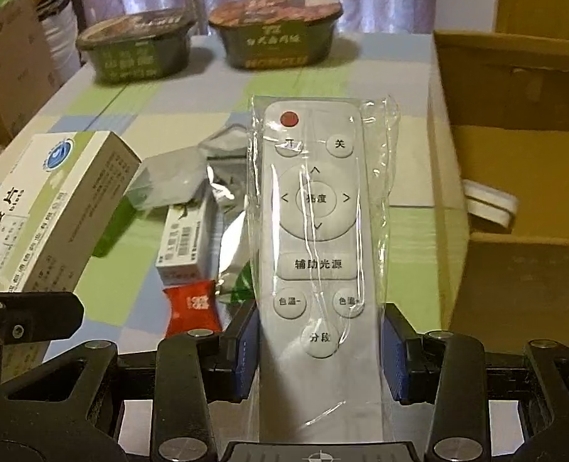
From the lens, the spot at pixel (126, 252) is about 18.0 inches away.
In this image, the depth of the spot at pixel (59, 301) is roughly 6.3 inches.
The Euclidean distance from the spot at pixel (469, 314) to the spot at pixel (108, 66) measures 26.2 inches.
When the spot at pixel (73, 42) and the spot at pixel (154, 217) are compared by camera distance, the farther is the spot at pixel (73, 42).
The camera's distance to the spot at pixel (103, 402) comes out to 3.0 inches.
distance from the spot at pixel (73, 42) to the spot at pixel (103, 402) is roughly 71.4 inches
